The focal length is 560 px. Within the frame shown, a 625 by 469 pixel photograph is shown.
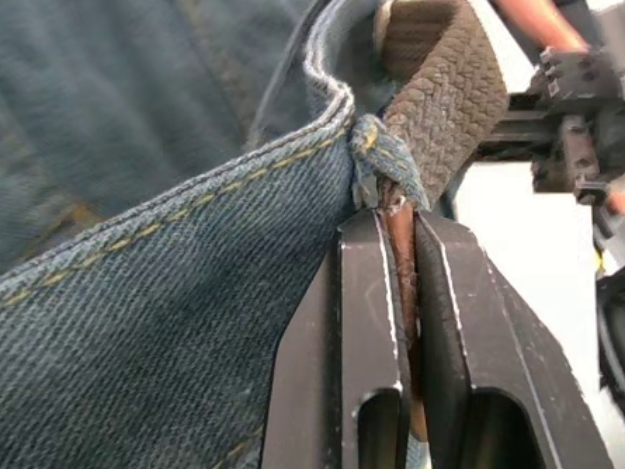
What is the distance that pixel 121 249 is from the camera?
8.0 cm

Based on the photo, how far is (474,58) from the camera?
127mm

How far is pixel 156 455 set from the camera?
9.1 cm

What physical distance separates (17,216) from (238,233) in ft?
0.183

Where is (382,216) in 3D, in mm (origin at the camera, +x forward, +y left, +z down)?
(92, -12, -3)

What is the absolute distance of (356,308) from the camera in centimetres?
6.9

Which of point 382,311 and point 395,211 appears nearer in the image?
point 382,311

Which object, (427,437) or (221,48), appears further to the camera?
(221,48)

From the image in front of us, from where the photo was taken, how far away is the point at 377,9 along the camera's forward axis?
0.141 m

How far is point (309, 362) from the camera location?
0.066 metres

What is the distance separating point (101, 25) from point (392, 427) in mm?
136

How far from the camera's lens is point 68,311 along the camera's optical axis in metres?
0.079

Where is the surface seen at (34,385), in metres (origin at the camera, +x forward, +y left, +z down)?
(0.076, 0.036, 0.020)

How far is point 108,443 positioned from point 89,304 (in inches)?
0.91

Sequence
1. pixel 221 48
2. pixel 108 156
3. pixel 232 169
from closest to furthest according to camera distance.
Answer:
pixel 232 169 < pixel 108 156 < pixel 221 48

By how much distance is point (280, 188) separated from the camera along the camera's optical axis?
9.2 cm

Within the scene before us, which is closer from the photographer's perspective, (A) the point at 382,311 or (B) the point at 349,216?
(A) the point at 382,311

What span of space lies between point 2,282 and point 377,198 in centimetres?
5.9

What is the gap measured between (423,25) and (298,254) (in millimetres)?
75

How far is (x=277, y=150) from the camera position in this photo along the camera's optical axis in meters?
0.092

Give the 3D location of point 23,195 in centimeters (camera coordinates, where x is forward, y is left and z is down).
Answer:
(12.1, 6.1, -0.8)

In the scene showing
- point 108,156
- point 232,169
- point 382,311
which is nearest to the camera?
point 382,311

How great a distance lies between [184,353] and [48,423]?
0.068ft
